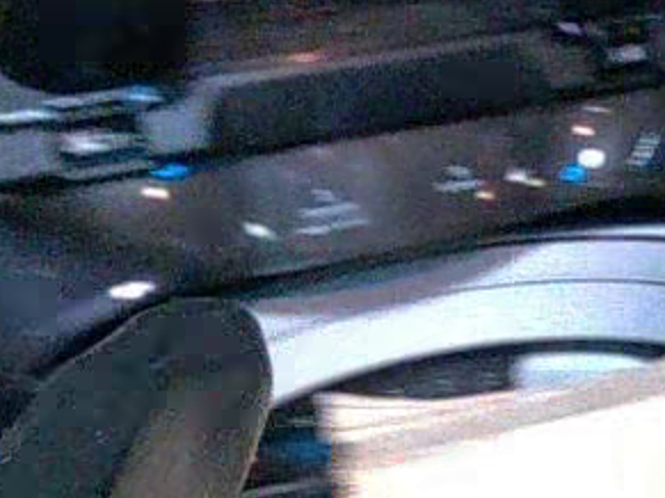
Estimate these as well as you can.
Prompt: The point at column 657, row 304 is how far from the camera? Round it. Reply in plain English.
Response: The point at column 657, row 304 sits about 59cm away.

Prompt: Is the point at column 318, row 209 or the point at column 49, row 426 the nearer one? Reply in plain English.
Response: Going with the point at column 49, row 426.

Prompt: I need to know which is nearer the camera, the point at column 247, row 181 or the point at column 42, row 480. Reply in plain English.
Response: Going with the point at column 42, row 480.

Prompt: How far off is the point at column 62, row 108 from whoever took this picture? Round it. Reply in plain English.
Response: Estimated at 51cm.

